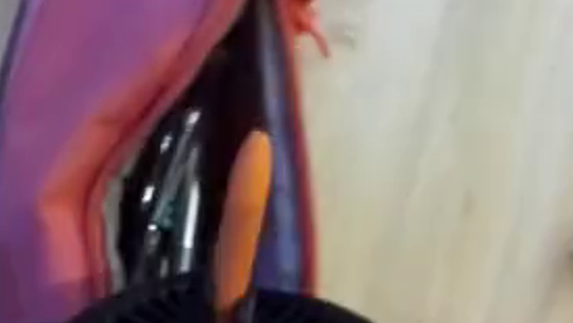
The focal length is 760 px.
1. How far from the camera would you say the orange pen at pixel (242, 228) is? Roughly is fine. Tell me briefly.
0.18 m or so.
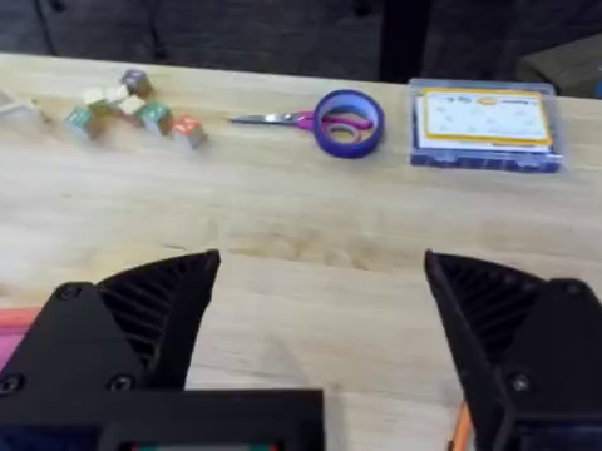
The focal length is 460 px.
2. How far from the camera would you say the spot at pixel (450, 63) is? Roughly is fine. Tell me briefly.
2.04 m or so.
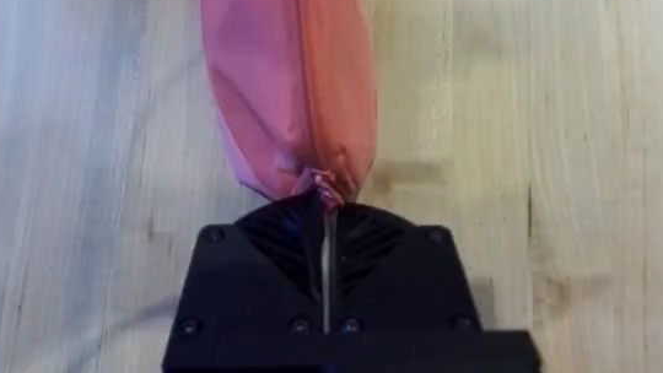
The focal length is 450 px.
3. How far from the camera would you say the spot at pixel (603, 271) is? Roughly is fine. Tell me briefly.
0.26 m or so.
